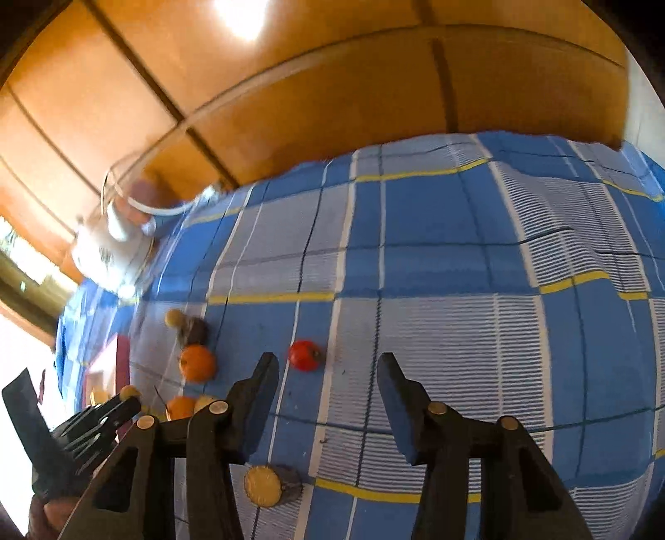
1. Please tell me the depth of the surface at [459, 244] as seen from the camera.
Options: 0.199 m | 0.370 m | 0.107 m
0.199 m
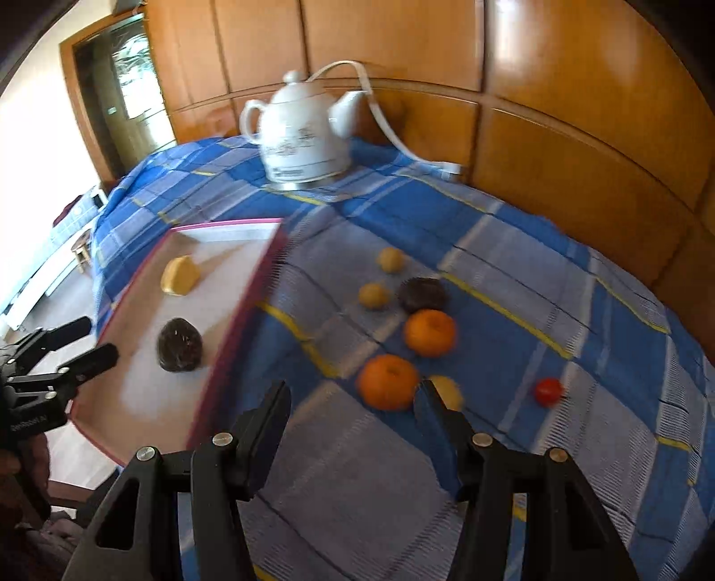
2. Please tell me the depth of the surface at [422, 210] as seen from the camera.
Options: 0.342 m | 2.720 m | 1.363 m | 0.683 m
0.342 m
